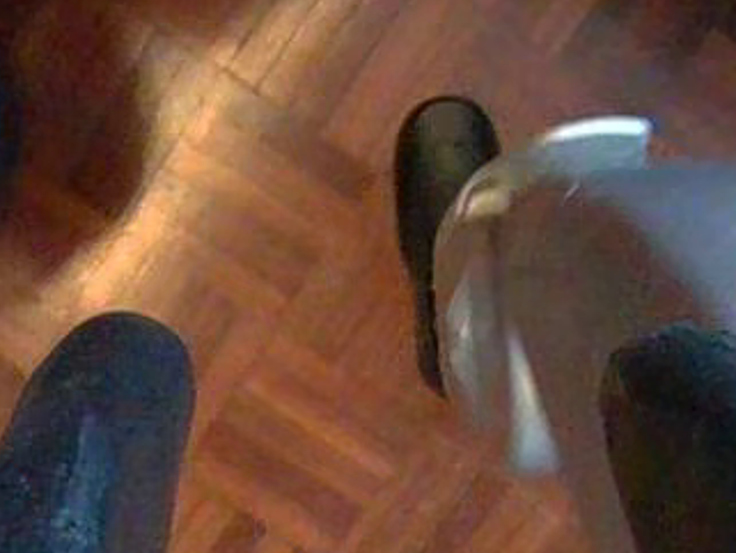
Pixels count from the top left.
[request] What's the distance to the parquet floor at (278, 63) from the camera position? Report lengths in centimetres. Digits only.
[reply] 60
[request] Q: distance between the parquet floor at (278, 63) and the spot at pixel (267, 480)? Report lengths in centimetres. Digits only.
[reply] 29
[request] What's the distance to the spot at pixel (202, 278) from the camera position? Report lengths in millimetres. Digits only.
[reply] 622
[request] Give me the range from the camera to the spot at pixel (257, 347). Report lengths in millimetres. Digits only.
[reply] 631
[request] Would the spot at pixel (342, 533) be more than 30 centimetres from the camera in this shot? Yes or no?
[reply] Yes.
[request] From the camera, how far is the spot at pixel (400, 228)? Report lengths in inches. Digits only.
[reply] 24
